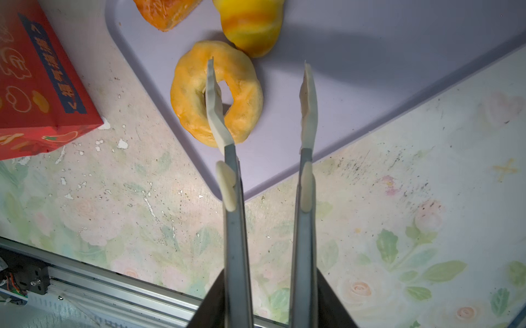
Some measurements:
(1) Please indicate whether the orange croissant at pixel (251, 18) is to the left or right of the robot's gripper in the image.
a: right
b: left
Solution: b
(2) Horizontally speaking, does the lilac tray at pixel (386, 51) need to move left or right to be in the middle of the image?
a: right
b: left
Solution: b
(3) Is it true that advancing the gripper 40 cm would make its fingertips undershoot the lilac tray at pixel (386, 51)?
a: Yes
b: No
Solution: b
